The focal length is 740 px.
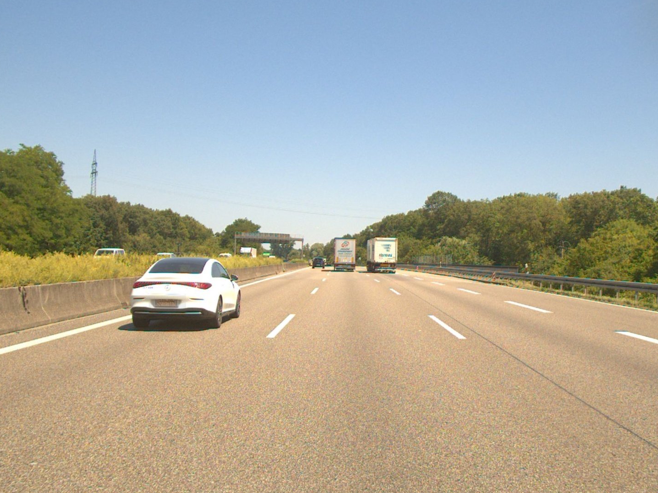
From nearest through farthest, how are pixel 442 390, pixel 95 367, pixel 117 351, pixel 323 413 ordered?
pixel 323 413 → pixel 442 390 → pixel 95 367 → pixel 117 351

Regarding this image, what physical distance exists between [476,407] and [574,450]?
5.92ft

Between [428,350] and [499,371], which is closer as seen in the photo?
[499,371]

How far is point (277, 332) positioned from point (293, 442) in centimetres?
924

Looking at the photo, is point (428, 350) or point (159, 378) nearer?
point (159, 378)

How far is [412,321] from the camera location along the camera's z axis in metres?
18.1

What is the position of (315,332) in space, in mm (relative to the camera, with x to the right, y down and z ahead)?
(-277, 1708, 15529)

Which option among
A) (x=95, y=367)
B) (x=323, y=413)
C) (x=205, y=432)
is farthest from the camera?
(x=95, y=367)

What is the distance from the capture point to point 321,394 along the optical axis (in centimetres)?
846

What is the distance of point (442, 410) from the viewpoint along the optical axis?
7.46m

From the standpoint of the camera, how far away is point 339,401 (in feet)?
26.1

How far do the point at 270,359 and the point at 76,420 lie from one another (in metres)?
4.46

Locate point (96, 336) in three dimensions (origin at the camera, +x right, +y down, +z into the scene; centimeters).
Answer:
(-440, 164, 1433)

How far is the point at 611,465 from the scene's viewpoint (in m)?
5.52

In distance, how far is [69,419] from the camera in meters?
7.12

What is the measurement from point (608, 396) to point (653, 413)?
0.96 m

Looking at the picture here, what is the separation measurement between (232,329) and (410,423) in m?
9.49

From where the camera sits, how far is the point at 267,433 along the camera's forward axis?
6.50 m

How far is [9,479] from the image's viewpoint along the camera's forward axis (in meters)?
5.21

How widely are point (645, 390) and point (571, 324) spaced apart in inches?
374

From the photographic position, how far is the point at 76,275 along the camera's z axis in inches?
778

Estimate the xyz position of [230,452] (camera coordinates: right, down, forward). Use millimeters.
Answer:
(-774, 1558, 5914)

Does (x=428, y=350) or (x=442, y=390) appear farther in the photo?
(x=428, y=350)
